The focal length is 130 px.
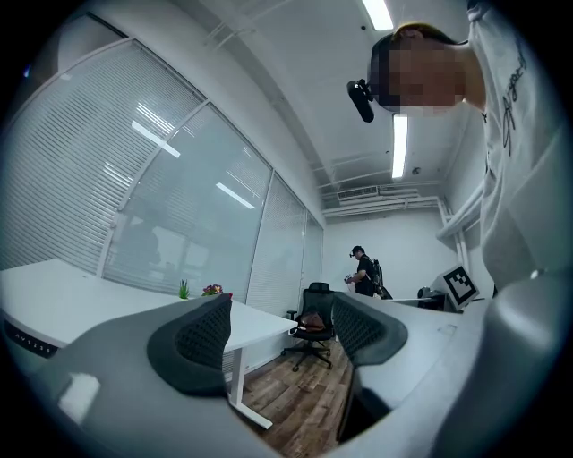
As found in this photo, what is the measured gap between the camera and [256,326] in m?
0.523

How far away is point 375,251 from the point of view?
2796mm

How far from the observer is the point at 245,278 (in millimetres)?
1167

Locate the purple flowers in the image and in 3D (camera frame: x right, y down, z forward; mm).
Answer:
[213,291], at (-355, 312, 578)

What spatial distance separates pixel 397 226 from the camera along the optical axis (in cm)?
276.3

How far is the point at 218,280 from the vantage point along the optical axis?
0.935 meters

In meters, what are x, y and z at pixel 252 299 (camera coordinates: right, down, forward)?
(-0.319, 0.692, 1.189)

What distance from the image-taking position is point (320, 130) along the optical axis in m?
2.045

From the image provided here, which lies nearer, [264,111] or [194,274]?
[194,274]

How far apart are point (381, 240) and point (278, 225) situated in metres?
2.651

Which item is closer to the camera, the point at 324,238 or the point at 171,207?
the point at 171,207

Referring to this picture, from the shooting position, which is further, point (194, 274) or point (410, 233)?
point (410, 233)

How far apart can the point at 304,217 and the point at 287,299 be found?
140.6 cm

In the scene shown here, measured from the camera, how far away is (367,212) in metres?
3.018

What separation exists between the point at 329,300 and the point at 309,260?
803 mm

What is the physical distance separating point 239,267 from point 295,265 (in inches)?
39.83

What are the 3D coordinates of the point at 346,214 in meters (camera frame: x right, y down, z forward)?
(1.509, -0.335, 3.225)

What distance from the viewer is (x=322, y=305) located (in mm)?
1822
